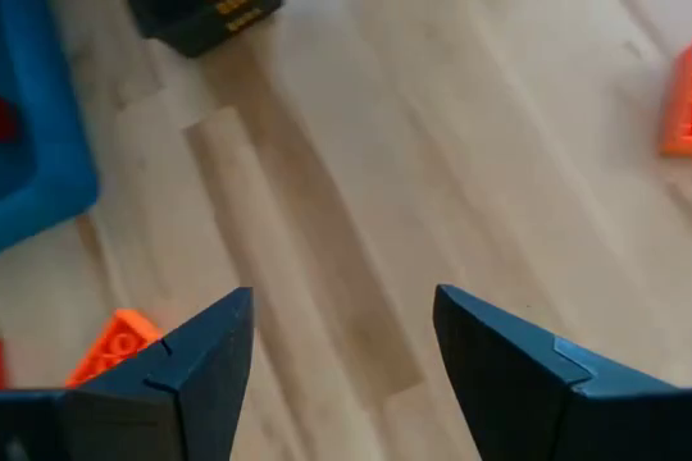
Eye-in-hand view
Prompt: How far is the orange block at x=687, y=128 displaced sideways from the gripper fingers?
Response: The arm's lateral step to align the jaws with the orange block at x=687, y=128 is 20.6 cm to the right.

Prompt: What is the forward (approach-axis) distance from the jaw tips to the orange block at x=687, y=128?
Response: The orange block at x=687, y=128 lies ahead of the gripper tips, along the gripper axis, by 14.6 cm.

